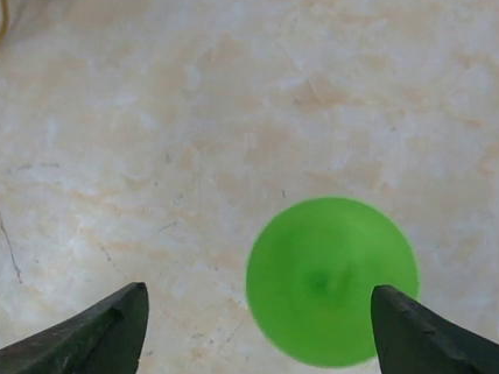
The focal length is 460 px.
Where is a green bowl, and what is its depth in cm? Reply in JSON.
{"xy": [320, 260], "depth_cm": 21.4}
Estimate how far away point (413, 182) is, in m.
0.387
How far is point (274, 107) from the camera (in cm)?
40.0
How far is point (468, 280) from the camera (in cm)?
37.6
